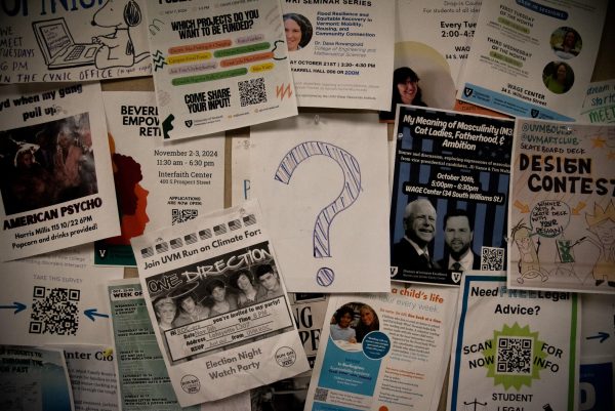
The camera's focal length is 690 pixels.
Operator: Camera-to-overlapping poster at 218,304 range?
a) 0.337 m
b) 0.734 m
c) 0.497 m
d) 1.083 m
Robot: d
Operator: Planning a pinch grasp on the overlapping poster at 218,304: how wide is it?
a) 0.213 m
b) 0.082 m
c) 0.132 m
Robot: a
